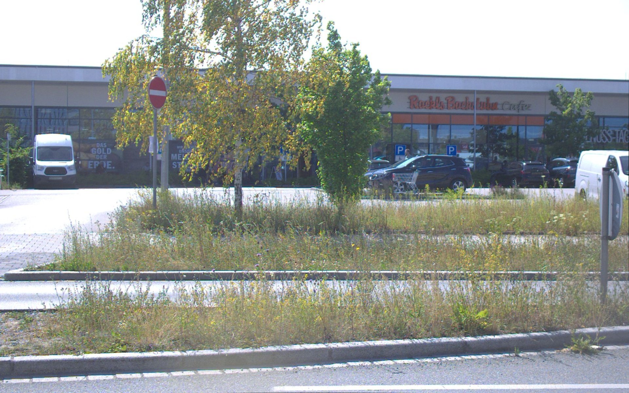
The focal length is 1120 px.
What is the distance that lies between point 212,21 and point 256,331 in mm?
14112

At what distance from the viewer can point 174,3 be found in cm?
2227

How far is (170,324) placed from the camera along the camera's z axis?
828cm

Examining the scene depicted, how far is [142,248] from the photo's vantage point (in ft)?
50.4

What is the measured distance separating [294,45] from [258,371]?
46.1 ft

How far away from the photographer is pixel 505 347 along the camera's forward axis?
8331 mm

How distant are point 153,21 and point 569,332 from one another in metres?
15.0

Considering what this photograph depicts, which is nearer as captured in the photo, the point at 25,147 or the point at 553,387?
the point at 553,387

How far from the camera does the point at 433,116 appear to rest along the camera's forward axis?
232ft

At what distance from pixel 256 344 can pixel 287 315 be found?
499 mm

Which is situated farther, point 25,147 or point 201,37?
point 25,147

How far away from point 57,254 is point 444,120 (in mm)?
56053

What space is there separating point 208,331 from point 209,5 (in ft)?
48.1

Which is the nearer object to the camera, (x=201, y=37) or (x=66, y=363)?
(x=66, y=363)

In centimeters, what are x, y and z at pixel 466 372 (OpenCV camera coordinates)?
(107, 125, 783)

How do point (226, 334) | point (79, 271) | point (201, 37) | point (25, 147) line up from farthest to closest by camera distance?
point (25, 147) > point (201, 37) > point (79, 271) > point (226, 334)

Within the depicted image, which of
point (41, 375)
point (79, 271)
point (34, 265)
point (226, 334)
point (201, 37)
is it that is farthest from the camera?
point (201, 37)

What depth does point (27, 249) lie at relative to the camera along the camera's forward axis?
17.1 metres

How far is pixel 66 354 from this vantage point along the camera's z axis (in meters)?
7.64

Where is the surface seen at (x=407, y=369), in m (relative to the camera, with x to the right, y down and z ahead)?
(0.66, 1.23, 7.85)

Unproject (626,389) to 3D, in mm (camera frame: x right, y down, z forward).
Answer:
(2046, 1278, 7313)

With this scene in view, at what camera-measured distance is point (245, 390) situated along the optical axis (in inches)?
280

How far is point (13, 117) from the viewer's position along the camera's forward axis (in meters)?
65.3
